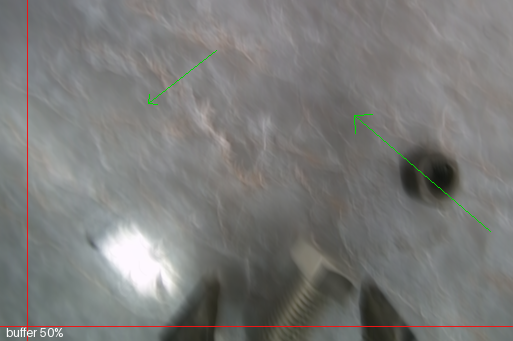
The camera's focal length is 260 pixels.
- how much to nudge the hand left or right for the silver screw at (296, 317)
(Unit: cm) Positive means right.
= 0.3
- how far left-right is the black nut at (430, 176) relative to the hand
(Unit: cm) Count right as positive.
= 6.4
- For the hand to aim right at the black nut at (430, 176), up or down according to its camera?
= up
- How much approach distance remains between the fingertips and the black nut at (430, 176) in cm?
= 3.6
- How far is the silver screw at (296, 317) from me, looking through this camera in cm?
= 9.3
